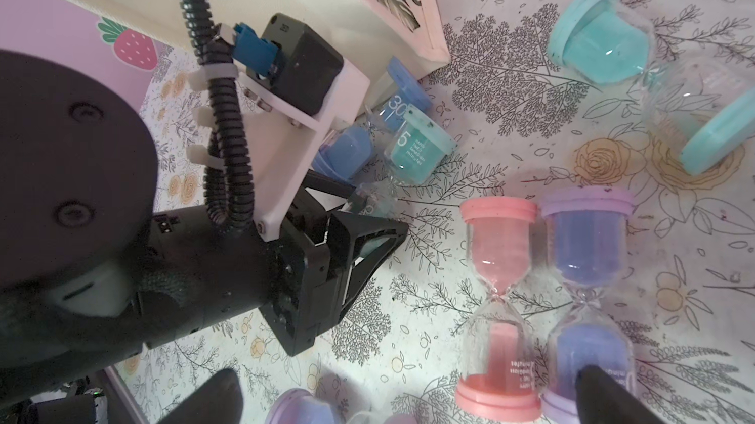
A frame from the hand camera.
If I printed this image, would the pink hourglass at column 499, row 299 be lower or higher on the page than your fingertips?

Higher.

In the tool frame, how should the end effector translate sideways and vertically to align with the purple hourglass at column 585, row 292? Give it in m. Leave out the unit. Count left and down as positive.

(-0.089, 0.029)

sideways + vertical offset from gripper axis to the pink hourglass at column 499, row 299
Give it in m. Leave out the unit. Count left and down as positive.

(-0.051, 0.045)

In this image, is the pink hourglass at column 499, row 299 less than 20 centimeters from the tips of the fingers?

Yes.

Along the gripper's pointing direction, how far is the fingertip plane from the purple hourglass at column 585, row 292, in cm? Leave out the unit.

7.2

